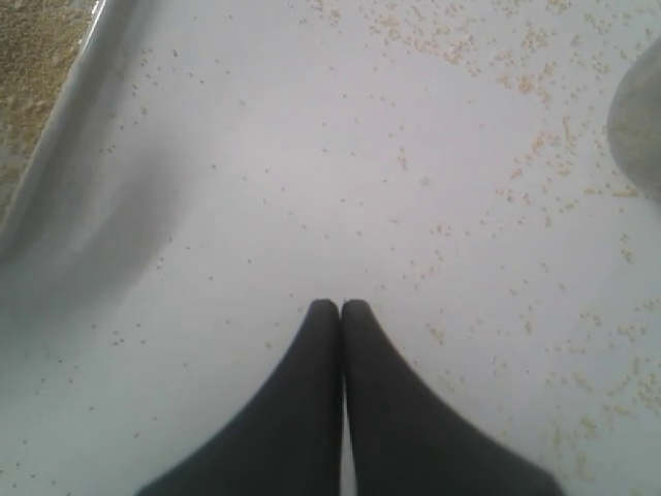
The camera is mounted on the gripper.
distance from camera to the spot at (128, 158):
11 in
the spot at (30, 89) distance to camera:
11 in
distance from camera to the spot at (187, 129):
11 in
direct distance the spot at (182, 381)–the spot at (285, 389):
7 in
